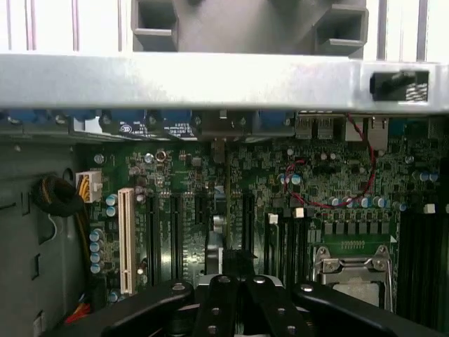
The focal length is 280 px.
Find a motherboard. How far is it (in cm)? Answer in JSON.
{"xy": [231, 189], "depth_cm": 23.7}
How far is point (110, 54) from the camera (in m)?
0.081
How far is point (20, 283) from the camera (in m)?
0.161
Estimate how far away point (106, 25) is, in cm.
24.1
